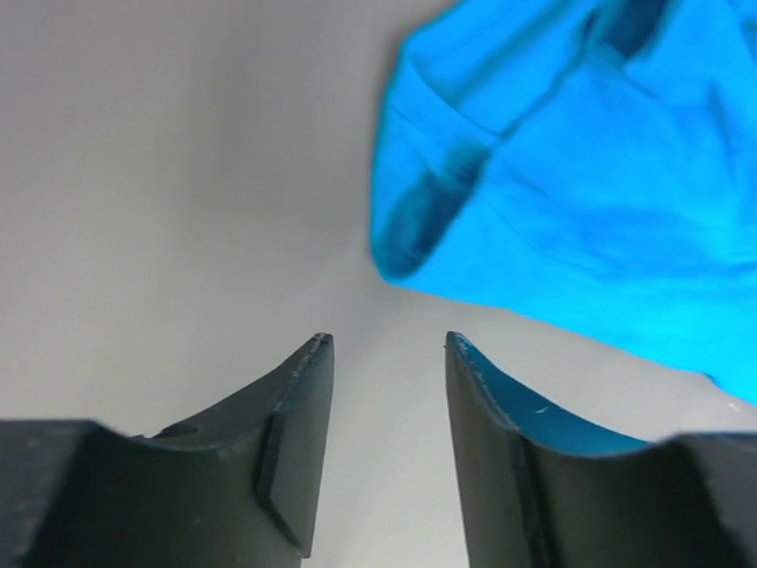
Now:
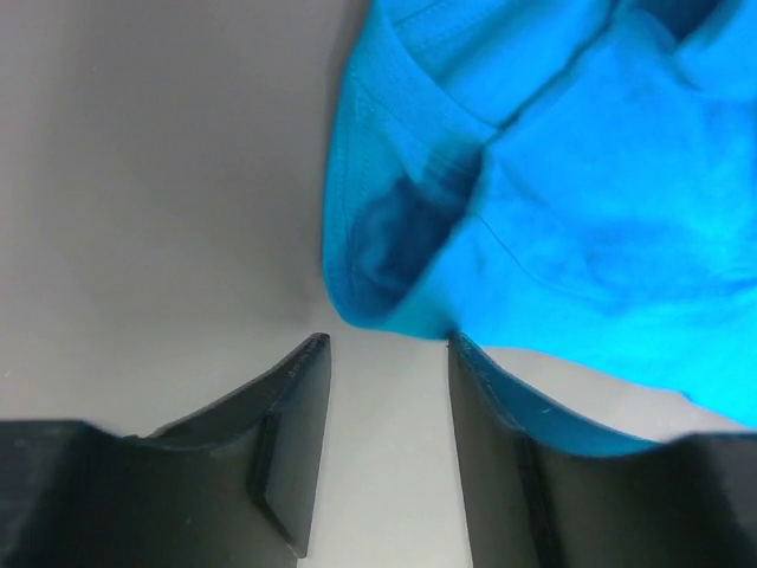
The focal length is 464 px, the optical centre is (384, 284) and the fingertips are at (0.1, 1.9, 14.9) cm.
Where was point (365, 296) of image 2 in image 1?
[401, 266]
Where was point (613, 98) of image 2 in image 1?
[592, 109]
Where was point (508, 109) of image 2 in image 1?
[506, 122]
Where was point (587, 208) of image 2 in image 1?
[579, 196]
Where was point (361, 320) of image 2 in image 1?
[400, 282]
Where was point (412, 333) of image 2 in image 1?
[442, 296]
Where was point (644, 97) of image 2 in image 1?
[619, 107]
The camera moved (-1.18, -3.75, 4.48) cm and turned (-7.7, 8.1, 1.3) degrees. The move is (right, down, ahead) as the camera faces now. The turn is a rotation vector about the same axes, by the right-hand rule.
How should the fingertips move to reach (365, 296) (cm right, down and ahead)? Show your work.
Match in image 1: (401, 266)
Lens distortion: small
Corrected for the turn = (401, 266) rotated by (7.7, -8.1, -1.3) degrees = (334, 203)
Shift in y = 203 − 296 = -93 px
Pixels from centre = 203 − 284 = -81 px
Depth = (focal length × move down − pixels from centre × move ahead) ÷ shift = (464 × (-3.75) − (-81) × 4.48) ÷ (-93) = (-1740 − (-362.88)) ÷ (-93) = -1377.12 ÷ (-93) = 14.8 cm
Right of the camera = (x − centre x) × depth ÷ focal length = (365 − 384) × 14.8 ÷ 464 = -0.6 cm
Down from the camera = (y − centre y) × depth ÷ focal length = (296 − 284) × 14.8 ÷ 464 = 0.4 cm
From the fingertips = (right, down, depth) − fingertips = (-0.6, 0.4, 14.8) − (0.1, 1.9, 14.9) = (-0.7, -1.5, -0.1) cm
Between the fingers? maybe
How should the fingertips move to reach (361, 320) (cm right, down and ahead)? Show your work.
Match in image 1: (400, 282)
Lens distortion: small
Corrected for the turn = (400, 282) rotated by (7.7, -8.1, -1.3) degrees = (333, 219)
Shift in y = 219 − 320 = -101 px
Pixels from centre = 219 − 284 = -65 px
Depth = (focal length × move down − pixels from centre × move ahead) ÷ shift = (464 × (-3.75) − (-65) × 4.48) ÷ (-101) = (-1740 − (-291.2)) ÷ (-101) = -1448.8 ÷ (-101) = 14.3 cm
Right of the camera = (x − centre x) × depth ÷ focal length = (361 − 384) × 14.3 ÷ 464 = -0.7 cm
Down from the camera = (y − centre y) × depth ÷ focal length = (320 − 284) × 14.3 ÷ 464 = 1.1 cm
From the fingertips = (right, down, depth) − fingertips = (-0.7, 1.1, 14.3) − (0.1, 1.9, 14.9) = (-0.8, -0.8, -0.6) cm
Between the fingers? yes
